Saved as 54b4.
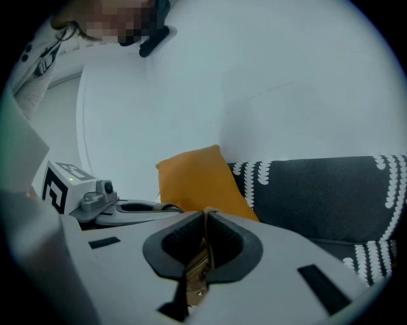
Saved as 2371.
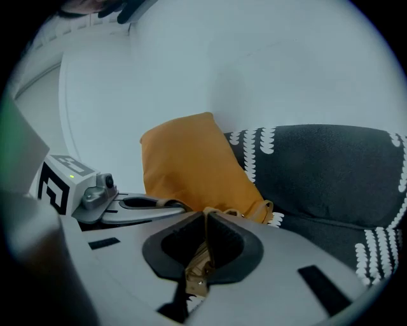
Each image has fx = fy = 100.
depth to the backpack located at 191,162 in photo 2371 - 29 centimeters.
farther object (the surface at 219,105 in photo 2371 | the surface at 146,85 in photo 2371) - The surface at 146,85 in photo 2371.
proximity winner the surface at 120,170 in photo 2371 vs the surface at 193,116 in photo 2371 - The surface at 193,116 in photo 2371.
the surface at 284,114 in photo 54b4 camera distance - 30 centimeters.
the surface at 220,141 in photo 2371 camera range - 35 centimeters.
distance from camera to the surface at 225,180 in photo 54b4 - 41 centimeters.
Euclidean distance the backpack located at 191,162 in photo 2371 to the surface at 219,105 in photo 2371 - 36 centimeters.
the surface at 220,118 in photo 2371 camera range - 48 centimeters.
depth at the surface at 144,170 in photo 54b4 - 118 centimeters.
